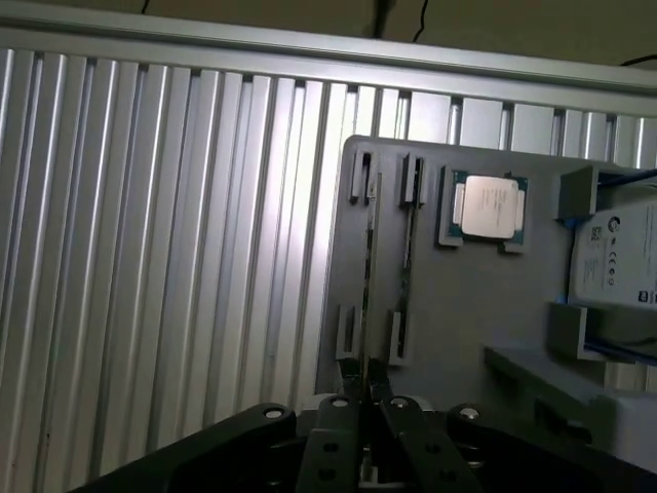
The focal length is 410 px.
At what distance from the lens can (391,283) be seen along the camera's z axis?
0.292 m

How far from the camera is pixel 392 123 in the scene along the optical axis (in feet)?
1.000

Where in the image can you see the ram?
[373,266]

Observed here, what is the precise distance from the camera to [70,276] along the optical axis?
301 mm

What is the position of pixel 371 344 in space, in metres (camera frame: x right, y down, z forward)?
(0.031, 0.067, 0.291)

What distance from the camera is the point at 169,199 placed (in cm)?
30.3

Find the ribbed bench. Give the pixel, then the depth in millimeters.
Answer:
[154,266], 301 millimeters

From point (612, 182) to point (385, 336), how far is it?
0.587 feet

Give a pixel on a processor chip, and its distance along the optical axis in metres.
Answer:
[492, 204], 0.281 metres

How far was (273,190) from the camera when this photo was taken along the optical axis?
304 mm

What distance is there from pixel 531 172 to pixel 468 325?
12.1 cm

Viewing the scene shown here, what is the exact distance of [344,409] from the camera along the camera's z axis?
10.5 centimetres

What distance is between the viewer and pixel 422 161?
0.892ft

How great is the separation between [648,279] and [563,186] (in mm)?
95

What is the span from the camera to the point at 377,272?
0.960 feet

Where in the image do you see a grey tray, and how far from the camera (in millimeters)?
(462,319), 291 millimeters

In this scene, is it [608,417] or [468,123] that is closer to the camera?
[608,417]

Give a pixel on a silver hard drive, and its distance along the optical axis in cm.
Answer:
(621, 258), 23.9 cm

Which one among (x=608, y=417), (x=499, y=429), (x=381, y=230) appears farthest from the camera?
(x=381, y=230)

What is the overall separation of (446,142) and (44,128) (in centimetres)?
30.6

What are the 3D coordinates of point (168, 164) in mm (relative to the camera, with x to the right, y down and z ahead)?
(-120, -65, 304)

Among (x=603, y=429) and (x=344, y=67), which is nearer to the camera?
(x=603, y=429)
